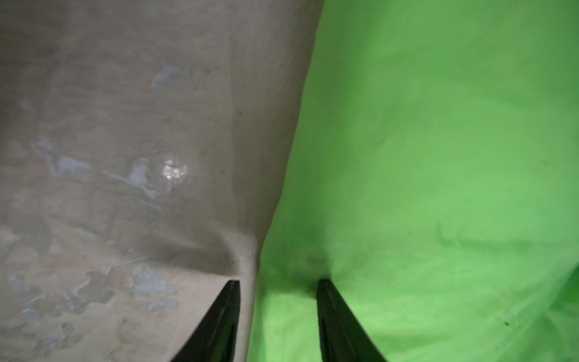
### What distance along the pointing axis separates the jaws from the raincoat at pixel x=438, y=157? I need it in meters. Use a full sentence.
In the gripper's forward direction, the gap from the tips to the raincoat at pixel x=438, y=157 measures 0.010 meters.

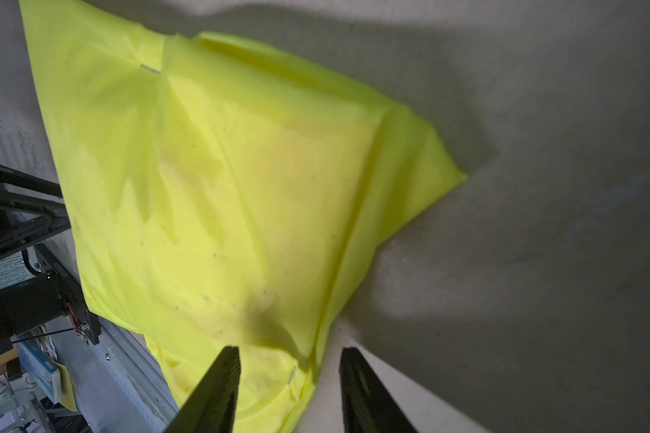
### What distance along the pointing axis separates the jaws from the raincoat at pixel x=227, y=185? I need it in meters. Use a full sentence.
In the gripper's forward direction, the gap from the tips to the raincoat at pixel x=227, y=185 measures 0.019 meters.

